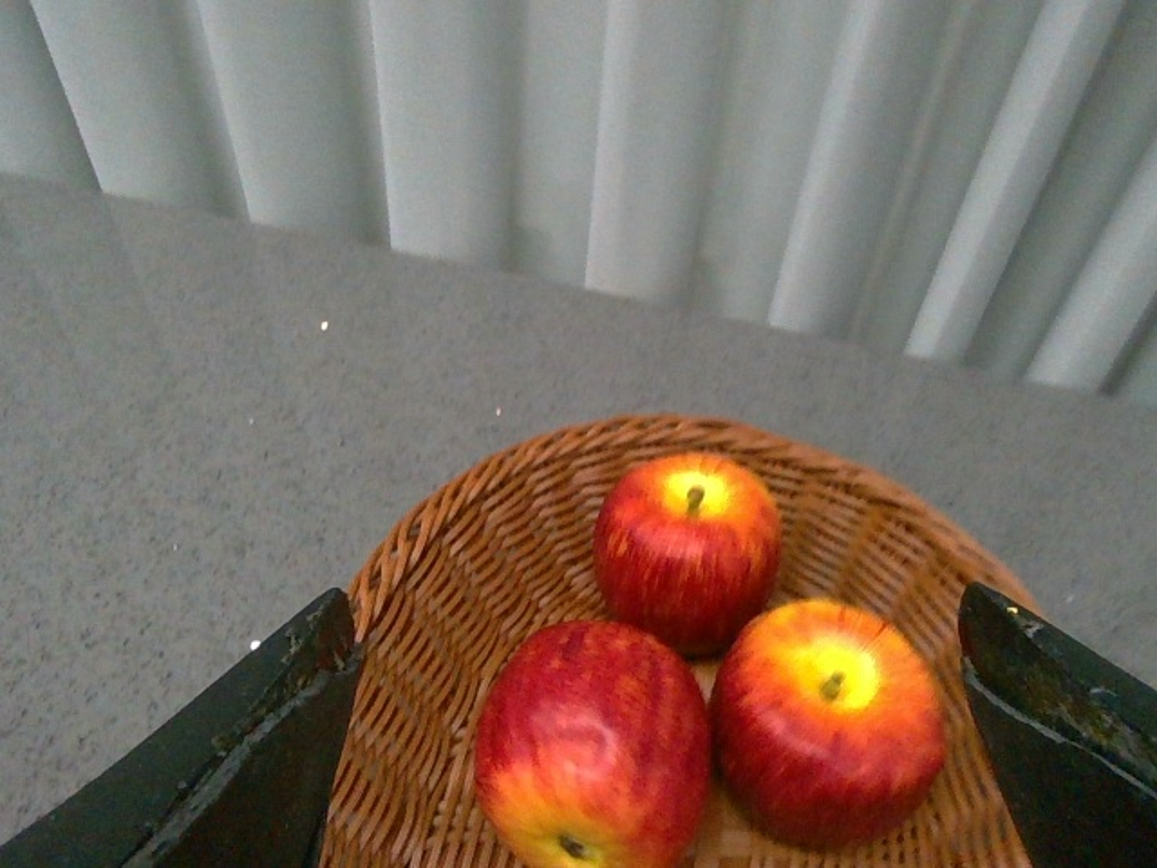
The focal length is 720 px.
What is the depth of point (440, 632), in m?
0.27
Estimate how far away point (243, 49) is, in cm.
52.7
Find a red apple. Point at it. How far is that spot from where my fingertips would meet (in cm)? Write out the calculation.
Where the fingertips would meet: at (640, 596), depth ≈ 10.2 cm
Red apple: at (592, 749), depth ≈ 18.1 cm
Ahead = object depth − fingertip depth = 18.1 − 10.2 = 7.9 cm
Right of the fingertips ≈ -0.5 cm
Down from the fingertips ≈ 5.6 cm
Straight-line distance = √(ahead² + right² + down²) = √(7.9² + (-0.5)² + 5.6²) = 9.7 cm
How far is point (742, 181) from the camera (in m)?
0.51
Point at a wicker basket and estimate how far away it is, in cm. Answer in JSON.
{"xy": [483, 565], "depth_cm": 29.1}
